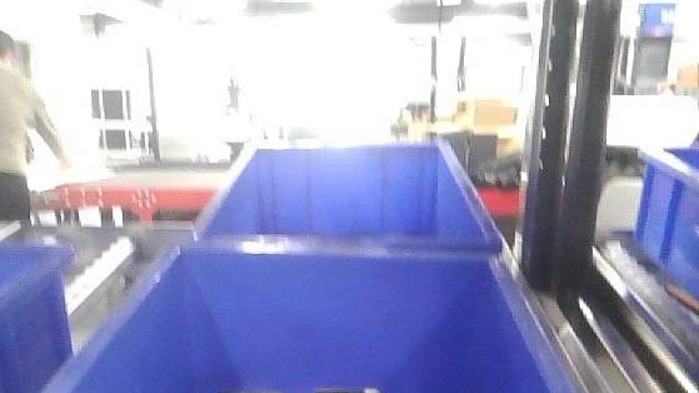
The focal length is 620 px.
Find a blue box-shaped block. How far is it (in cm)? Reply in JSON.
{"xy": [405, 193], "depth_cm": 111.7}
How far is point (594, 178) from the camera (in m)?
0.92
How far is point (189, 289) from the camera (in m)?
0.67
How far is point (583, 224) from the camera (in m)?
0.94
